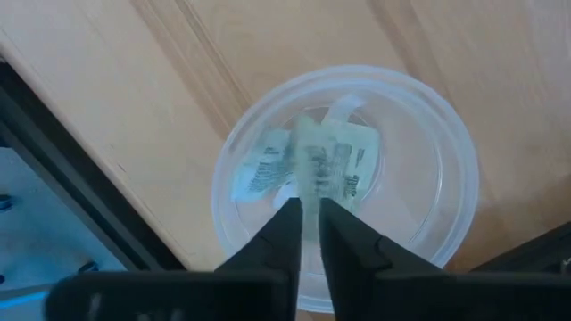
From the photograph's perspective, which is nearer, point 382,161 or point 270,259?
point 270,259

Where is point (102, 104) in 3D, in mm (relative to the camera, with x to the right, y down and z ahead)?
(-97, -30, 151)

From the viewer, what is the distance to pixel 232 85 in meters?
0.15

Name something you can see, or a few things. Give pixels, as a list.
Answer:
- sachet (311, 165)

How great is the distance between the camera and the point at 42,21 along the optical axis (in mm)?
138

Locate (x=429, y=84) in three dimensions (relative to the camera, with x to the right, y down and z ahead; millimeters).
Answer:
(75, -41, 151)

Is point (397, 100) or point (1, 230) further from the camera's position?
point (1, 230)

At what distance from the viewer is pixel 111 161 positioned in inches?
6.32

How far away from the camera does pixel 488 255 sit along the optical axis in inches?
7.26

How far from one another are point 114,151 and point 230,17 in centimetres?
9.5

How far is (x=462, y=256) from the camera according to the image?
184mm

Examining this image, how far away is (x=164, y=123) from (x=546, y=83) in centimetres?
20.4

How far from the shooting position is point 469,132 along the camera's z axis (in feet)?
0.52

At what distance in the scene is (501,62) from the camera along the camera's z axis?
0.486 feet

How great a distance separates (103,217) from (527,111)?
24.5 centimetres

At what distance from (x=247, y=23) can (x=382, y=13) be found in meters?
0.07

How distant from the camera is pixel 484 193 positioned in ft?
0.56

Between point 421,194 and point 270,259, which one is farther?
point 421,194
